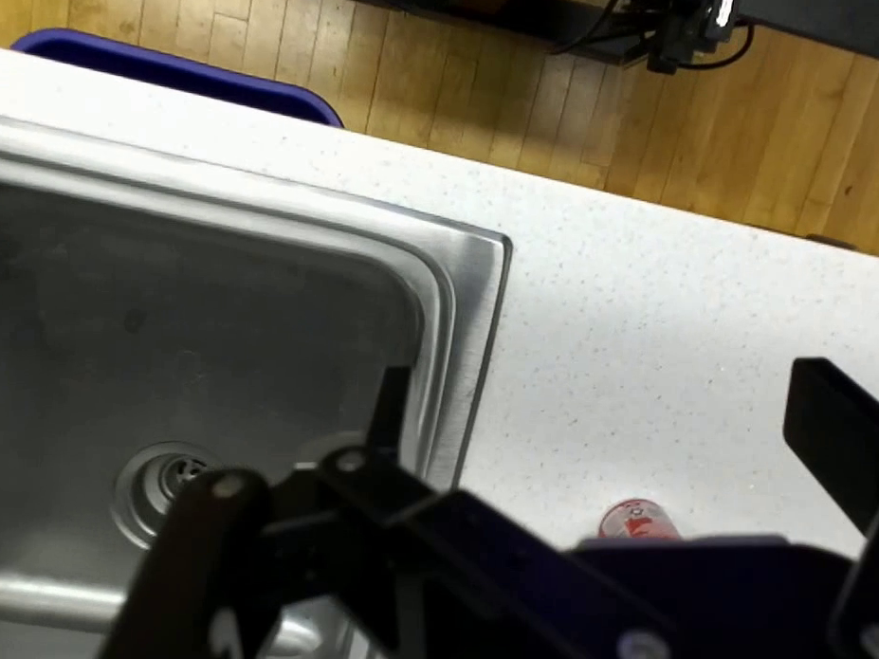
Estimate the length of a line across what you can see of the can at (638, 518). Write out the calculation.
True span ≈ 4.9 cm
Edge pixels: (603, 517), (670, 519)
Apparent span = √((670 - 603)² + (519 - 517)²) = 67 px
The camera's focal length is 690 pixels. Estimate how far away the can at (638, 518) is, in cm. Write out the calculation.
Depth = focal length · true span / apparent span = 690 · 4.9 / 67 = 50.5 cm
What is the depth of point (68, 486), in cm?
63.1
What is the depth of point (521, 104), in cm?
130.1
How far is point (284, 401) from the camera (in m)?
0.625
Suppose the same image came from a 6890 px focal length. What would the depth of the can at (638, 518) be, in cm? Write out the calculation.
Depth = focal length · true span / apparent span = 6890 · 4.9 / 67 = 503.9 cm
